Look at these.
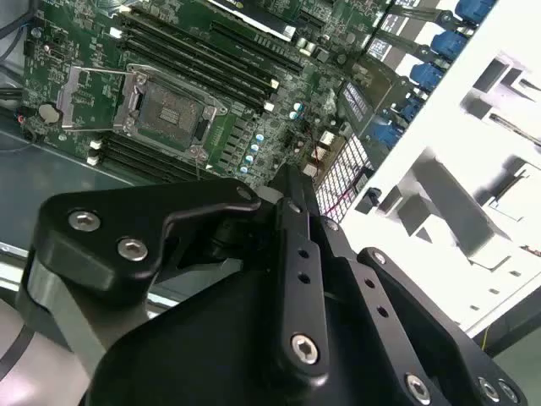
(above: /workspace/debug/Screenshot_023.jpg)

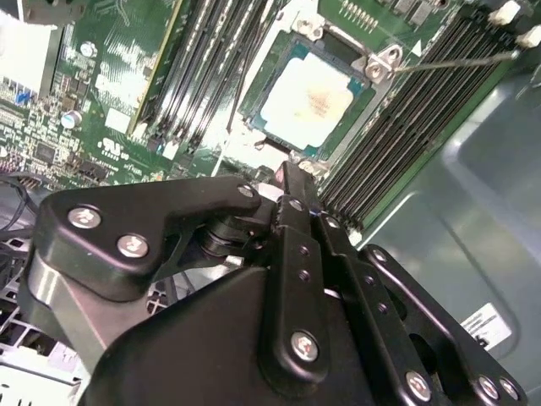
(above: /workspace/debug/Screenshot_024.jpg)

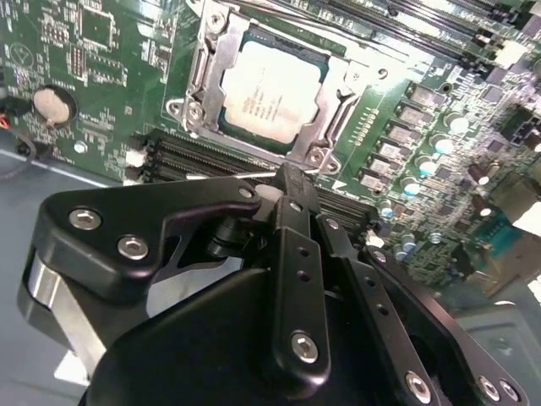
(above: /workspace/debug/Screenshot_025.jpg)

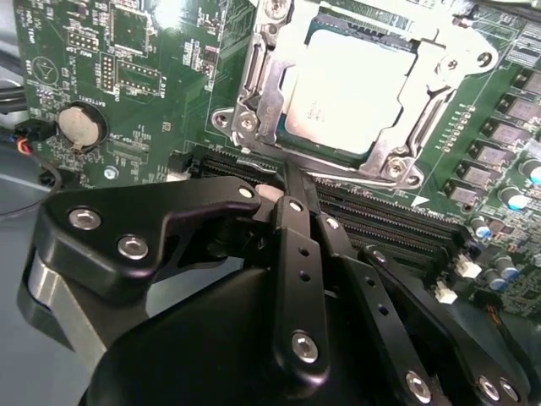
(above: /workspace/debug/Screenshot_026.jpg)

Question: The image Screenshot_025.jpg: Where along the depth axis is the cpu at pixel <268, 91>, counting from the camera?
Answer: The camera is 167 mm from the cpu at pixel <268, 91>.

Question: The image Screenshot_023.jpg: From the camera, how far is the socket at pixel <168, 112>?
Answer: Roughly 338 mm from the viewpoint.

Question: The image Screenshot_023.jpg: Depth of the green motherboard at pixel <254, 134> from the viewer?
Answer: That's 350 mm.

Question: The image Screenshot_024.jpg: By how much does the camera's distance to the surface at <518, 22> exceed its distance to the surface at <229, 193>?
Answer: That's about 55 mm.

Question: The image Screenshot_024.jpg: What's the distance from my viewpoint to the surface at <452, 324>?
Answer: Around 99 mm.

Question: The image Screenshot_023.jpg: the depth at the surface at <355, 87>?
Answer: About 278 mm from the camera.

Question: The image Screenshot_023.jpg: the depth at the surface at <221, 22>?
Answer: Depth: 295 mm.

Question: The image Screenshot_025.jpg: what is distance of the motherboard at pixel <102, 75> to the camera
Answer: That's 180 mm.

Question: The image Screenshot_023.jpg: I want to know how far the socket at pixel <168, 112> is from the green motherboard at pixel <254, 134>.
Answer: 89 mm

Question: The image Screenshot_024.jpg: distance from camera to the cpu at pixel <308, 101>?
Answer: It's about 193 mm away.

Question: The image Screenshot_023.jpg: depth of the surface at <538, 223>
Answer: It's about 418 mm away.

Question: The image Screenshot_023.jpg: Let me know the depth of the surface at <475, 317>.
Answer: It's 513 mm away.

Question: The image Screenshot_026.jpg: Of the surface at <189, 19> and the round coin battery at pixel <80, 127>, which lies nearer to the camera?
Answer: Pretty sure it's the surface at <189, 19>.

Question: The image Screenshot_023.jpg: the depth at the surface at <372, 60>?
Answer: The depth is 275 mm.

